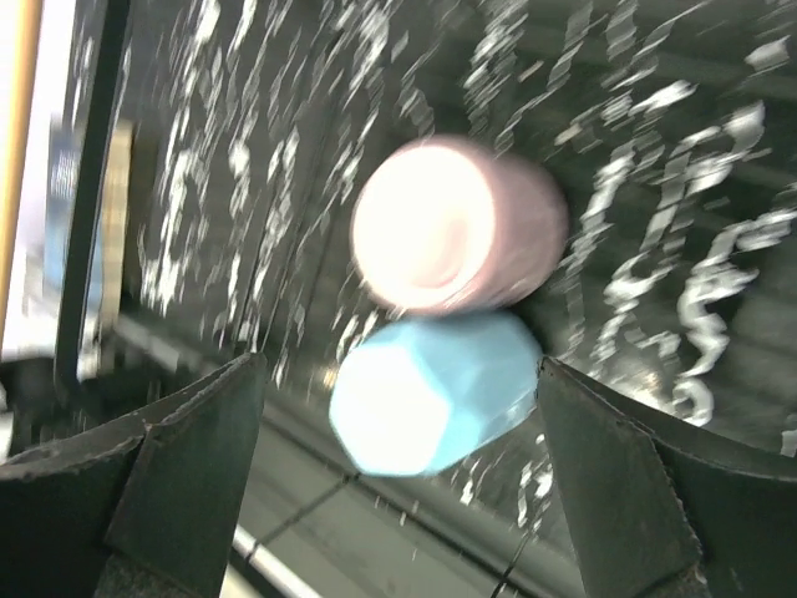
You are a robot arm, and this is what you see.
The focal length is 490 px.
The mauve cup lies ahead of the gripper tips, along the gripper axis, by 8.7 cm.
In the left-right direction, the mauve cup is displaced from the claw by 2.8 cm to the right.
